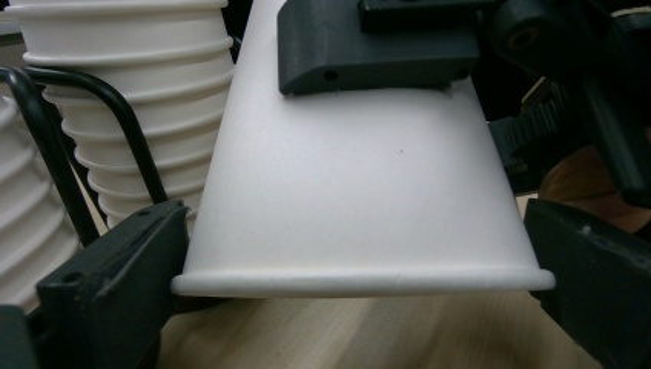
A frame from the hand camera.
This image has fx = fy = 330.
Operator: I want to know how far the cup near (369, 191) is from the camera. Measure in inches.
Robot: 2.4 inches.
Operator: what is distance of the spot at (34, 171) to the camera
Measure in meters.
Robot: 0.111 meters.
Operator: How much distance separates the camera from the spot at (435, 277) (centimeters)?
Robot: 5.2 centimeters.
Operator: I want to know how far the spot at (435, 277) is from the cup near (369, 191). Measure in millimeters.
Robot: 18 millimeters.
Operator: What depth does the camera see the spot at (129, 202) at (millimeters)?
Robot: 153 millimeters.
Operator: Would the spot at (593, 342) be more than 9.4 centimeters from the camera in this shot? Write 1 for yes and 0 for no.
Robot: 0
